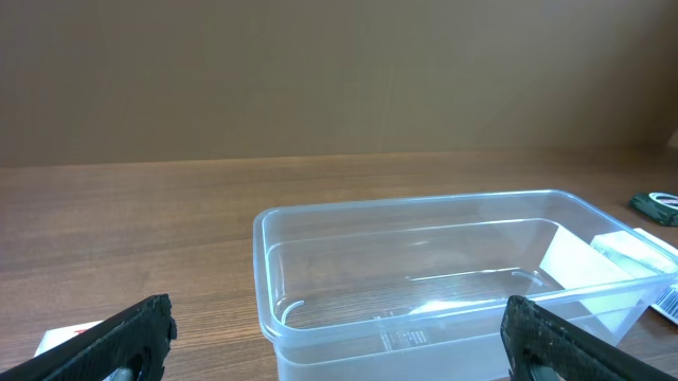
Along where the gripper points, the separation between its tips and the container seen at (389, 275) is 20.2 centimeters.
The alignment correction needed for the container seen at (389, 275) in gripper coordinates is 4.9 centimeters to the right and 15.6 centimeters down.
